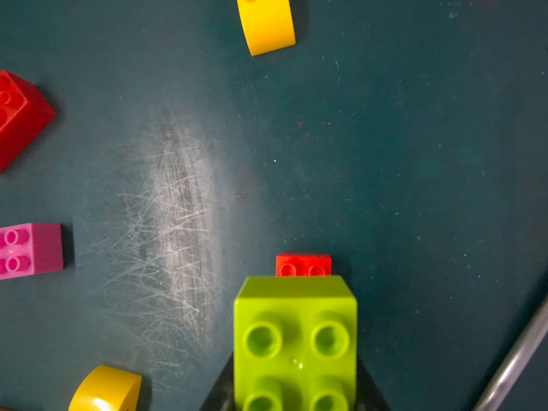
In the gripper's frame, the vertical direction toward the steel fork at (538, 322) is down.
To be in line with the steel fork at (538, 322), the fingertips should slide 14.3cm to the right.
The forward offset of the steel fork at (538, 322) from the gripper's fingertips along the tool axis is 3.9cm.
